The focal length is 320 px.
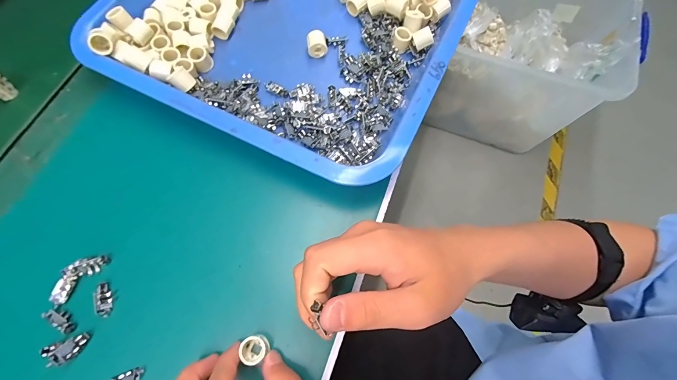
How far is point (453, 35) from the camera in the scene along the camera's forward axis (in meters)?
0.320

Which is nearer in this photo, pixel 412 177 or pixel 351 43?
pixel 351 43

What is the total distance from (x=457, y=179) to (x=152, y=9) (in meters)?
1.035

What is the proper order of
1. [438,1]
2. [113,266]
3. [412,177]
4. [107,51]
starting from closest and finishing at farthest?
[113,266]
[107,51]
[438,1]
[412,177]

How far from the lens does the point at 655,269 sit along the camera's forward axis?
0.270m

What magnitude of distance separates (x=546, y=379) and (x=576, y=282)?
0.093m

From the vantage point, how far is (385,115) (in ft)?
1.035

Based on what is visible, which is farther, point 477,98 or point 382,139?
point 477,98

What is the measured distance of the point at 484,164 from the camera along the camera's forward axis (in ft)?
3.753

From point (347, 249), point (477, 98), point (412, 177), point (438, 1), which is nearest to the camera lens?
point (347, 249)

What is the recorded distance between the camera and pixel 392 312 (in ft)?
0.611

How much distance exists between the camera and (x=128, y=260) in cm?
27.3

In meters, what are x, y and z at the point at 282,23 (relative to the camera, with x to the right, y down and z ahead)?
(-0.062, -0.187, 0.359)

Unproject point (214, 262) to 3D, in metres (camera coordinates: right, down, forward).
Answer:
(-0.118, 0.069, 0.302)

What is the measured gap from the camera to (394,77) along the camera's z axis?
1.089 ft

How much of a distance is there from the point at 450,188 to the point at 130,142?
102.9 cm

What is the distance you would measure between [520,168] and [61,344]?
1254 mm

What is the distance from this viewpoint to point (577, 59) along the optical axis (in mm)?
910

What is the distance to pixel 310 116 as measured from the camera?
1.017 ft

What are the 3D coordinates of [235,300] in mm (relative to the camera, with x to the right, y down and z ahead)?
(-96, 104, 297)

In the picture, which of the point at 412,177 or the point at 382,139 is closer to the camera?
the point at 382,139

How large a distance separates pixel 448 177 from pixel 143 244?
1043 millimetres

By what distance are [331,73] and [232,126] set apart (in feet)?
0.402
